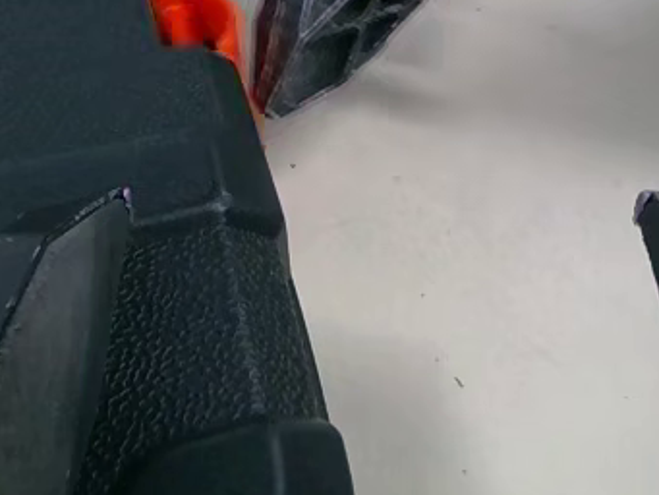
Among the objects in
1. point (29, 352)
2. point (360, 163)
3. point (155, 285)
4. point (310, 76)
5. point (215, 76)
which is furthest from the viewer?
point (360, 163)

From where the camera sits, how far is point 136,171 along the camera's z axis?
109mm

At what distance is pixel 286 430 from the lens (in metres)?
0.090

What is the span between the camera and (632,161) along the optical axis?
0.643 ft

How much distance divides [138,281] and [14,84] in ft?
0.139

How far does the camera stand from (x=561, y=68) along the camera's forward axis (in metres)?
0.213

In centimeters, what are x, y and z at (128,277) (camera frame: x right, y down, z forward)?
(-2.6, 0.4, 9.9)

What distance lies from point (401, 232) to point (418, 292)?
0.052 feet

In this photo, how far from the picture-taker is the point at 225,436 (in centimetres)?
8.9

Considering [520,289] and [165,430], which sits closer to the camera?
[165,430]

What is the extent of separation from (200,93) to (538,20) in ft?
0.466

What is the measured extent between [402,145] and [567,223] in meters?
0.044

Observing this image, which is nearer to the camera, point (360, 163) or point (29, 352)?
point (29, 352)

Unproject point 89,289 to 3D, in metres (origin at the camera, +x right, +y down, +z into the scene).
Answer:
(-0.028, 0.005, 0.088)

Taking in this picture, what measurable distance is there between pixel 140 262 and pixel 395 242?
0.084 meters

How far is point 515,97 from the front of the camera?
205 millimetres

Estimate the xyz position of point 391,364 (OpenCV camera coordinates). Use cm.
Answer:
(1.3, 2.4, 15.8)

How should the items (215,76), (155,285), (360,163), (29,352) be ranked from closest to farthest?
(29,352)
(155,285)
(215,76)
(360,163)

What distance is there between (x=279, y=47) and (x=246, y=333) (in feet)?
0.229

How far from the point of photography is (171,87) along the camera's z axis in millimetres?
119

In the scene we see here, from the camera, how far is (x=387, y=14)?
0.503ft

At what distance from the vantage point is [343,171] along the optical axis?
0.184 m

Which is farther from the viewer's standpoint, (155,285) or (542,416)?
(542,416)
